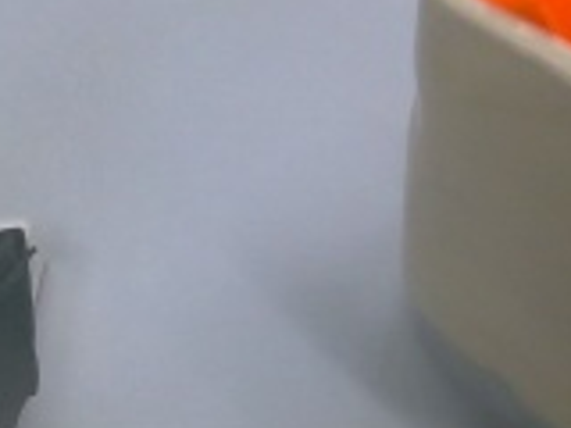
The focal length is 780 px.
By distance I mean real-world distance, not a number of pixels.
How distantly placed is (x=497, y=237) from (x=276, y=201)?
103mm

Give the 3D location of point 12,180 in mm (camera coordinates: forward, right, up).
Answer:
(269, -96, 12)

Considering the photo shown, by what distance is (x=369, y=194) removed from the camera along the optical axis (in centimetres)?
25.3

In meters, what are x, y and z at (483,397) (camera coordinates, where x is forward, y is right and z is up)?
(0.205, 0.052, -0.048)

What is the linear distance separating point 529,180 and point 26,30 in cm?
24.9

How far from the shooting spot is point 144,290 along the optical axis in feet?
0.77

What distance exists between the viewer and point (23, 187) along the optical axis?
0.872 feet

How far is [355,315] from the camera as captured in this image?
22.4 centimetres

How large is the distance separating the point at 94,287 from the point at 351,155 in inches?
3.77

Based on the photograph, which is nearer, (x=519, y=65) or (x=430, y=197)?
(x=519, y=65)

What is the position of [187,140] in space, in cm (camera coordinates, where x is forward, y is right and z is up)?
(27.5, -3.5, 2.6)

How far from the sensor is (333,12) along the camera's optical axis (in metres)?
0.32

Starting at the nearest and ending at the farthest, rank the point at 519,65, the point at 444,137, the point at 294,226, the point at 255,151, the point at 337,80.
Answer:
the point at 519,65 → the point at 444,137 → the point at 294,226 → the point at 255,151 → the point at 337,80

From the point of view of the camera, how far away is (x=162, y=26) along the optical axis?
32.0cm

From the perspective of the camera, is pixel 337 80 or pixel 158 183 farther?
pixel 337 80

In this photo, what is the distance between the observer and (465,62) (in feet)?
0.47

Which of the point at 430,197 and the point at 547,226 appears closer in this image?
the point at 547,226

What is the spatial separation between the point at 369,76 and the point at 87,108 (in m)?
0.11

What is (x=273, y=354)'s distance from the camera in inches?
8.56

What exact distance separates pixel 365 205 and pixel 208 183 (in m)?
0.05

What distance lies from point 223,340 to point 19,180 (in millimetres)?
101

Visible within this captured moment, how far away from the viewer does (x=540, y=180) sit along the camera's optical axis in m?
0.14

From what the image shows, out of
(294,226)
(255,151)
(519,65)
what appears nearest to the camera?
(519,65)
